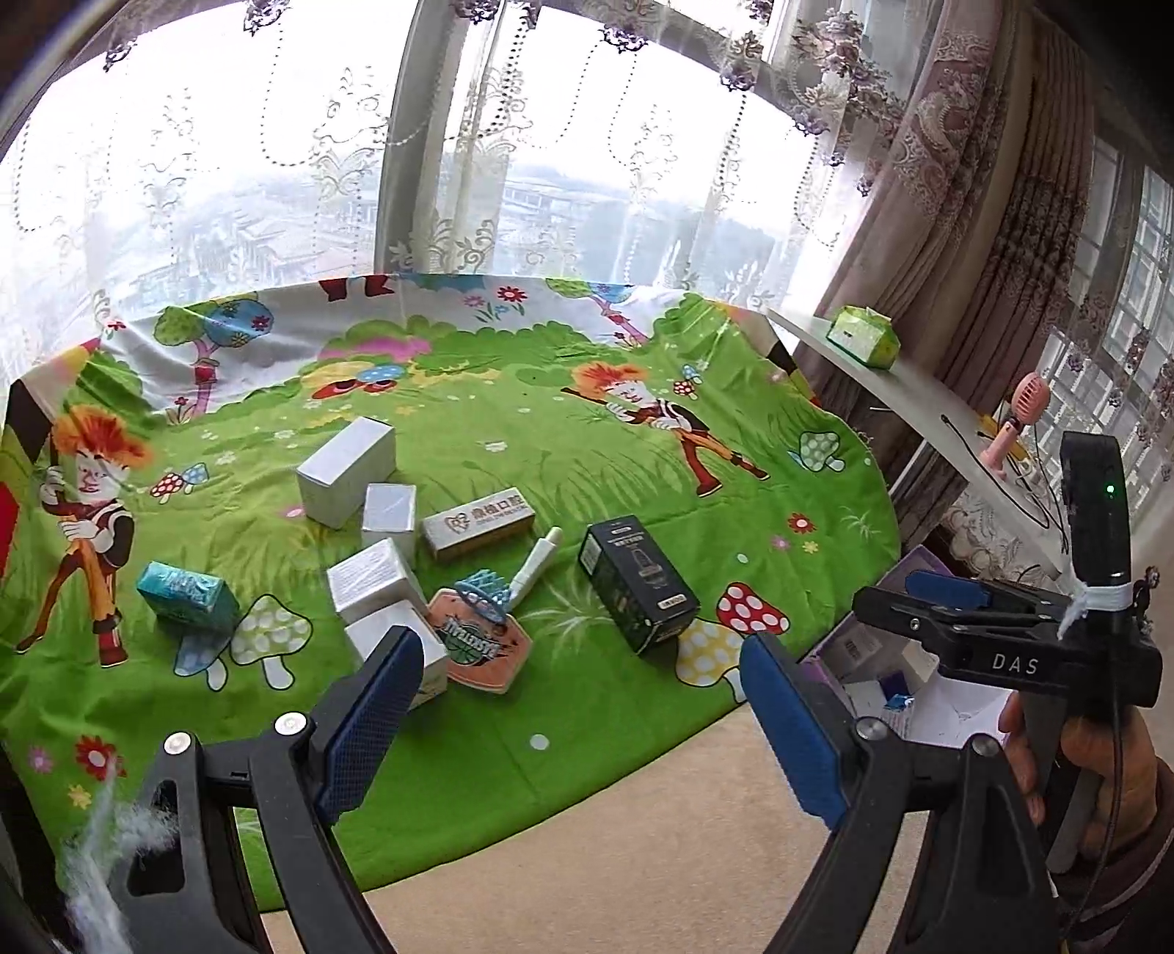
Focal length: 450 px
pixel of the black box ... column 636, row 581
pixel of the green cartoon cloth ... column 513, row 439
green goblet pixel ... not in frame
the white tube depth (from camera) (mm) ... 299
